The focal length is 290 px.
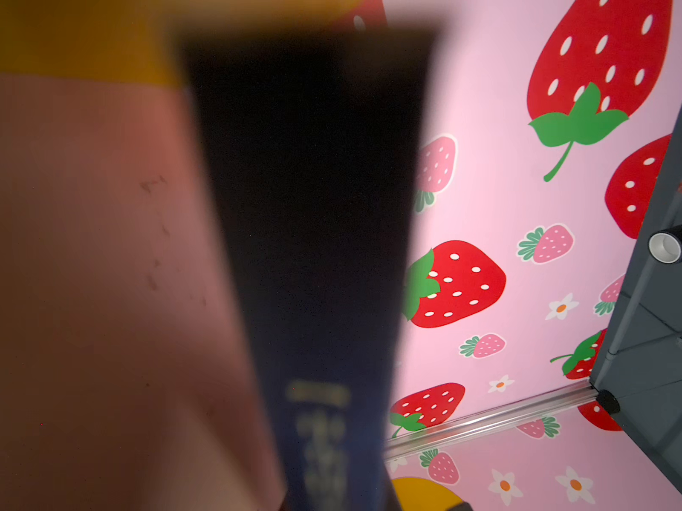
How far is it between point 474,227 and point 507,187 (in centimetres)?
6.5

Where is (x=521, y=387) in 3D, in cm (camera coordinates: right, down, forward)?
(42.8, 29.3, 66.1)

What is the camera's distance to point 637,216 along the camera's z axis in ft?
1.498

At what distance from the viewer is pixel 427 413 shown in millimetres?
669

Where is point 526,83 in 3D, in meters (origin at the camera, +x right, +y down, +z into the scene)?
(0.216, -0.186, 0.340)

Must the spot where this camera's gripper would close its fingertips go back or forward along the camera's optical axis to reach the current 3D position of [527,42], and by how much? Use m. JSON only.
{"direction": "forward", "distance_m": 0.228}

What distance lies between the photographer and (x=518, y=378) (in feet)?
2.102

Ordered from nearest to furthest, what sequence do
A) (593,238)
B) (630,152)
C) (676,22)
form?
1. (676,22)
2. (630,152)
3. (593,238)

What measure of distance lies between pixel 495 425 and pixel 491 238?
0.496m

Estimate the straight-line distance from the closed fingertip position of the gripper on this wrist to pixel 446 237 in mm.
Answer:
383

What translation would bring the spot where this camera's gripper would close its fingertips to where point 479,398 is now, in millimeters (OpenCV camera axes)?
(332, 266, 574)

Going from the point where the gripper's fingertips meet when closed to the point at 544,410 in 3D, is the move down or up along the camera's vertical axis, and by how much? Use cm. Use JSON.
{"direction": "down", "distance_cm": 29.7}

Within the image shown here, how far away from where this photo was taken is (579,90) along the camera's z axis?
35.2cm

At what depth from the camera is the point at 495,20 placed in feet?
1.002

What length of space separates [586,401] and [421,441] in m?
0.406

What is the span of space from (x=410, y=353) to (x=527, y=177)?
34.3cm

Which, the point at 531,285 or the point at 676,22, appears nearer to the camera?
the point at 676,22

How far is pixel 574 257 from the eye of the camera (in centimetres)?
48.2

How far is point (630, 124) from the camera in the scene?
38.2 cm

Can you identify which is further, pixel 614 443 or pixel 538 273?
pixel 614 443

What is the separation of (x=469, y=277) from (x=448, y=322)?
94 millimetres

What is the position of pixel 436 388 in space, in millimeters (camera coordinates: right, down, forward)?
(213, 278, 623)

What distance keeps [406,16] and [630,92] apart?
0.301 metres

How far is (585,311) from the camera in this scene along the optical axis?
55.3 cm

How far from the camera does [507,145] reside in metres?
0.373

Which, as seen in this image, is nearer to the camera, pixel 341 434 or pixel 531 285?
pixel 341 434

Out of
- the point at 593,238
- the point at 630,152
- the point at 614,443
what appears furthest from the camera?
the point at 614,443
